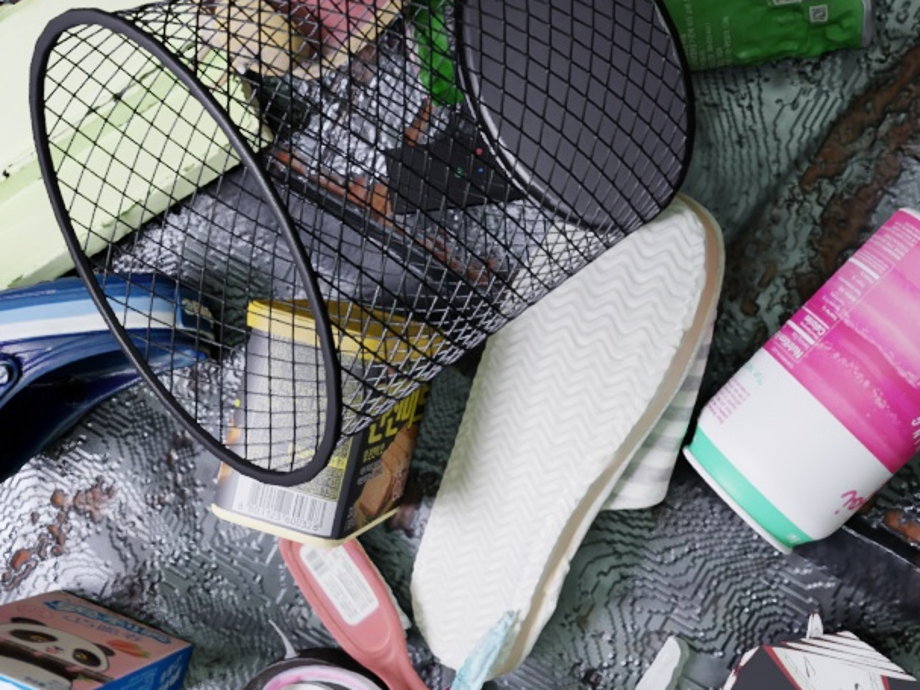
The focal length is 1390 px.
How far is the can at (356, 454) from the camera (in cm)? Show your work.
Edge pixels: (355, 303), (296, 540)
True span across the view ~ 12.1 cm
Apparent span = sqrt((355 - 296)**2 + (540 - 303)**2) = 244 px
Distance = focal length * true span / apparent span = 1390 * 12.1 / 244 = 68.9 cm
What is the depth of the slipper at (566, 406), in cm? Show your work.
Edge pixels: (664, 212), (510, 671)
True span across the view ~ 24.2 cm
Apparent span = sqrt((664 - 510)**2 + (671 - 212)**2) = 484 px
Distance = focal length * true span / apparent span = 1390 * 24.2 / 484 = 69.5 cm
